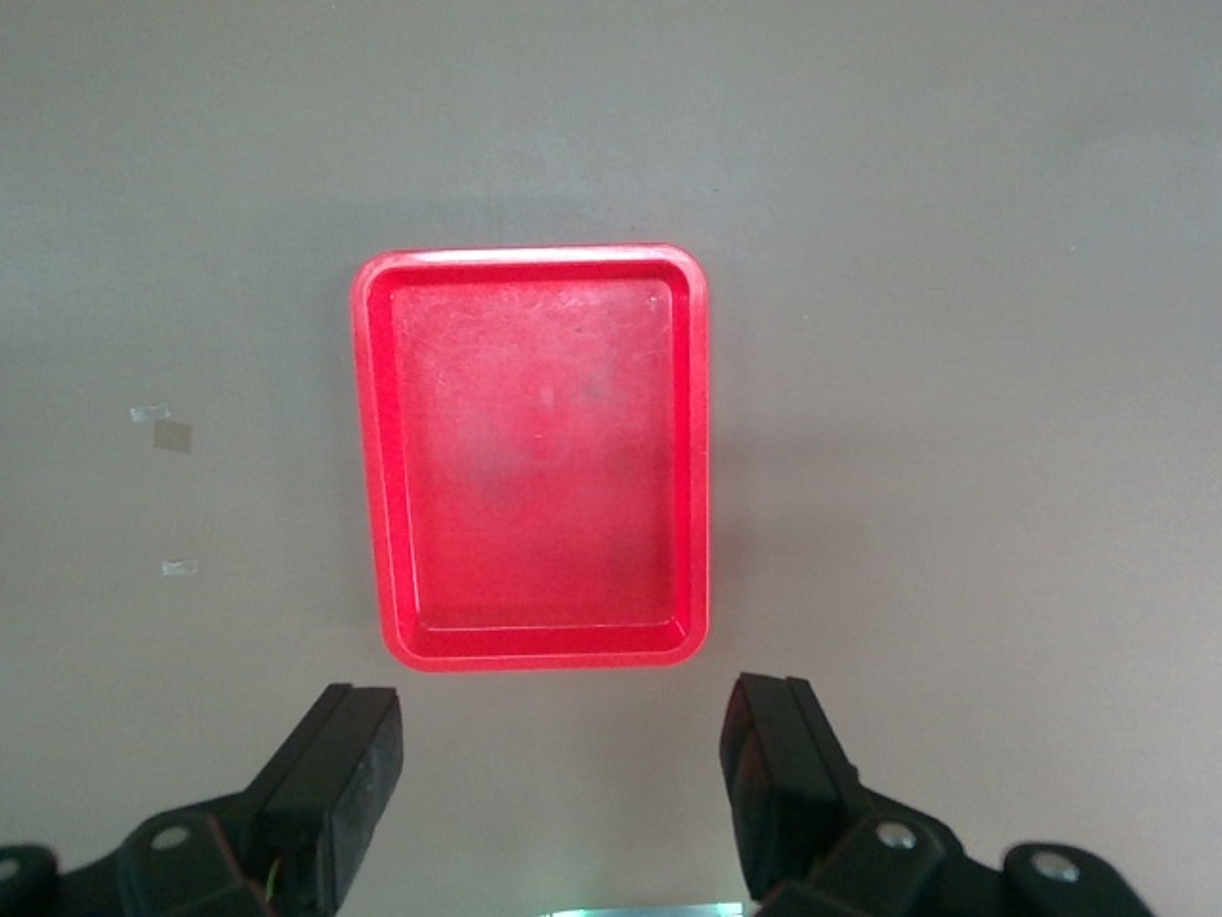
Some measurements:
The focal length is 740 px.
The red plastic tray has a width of 264 millimeters.
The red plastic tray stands 28 millimeters high.
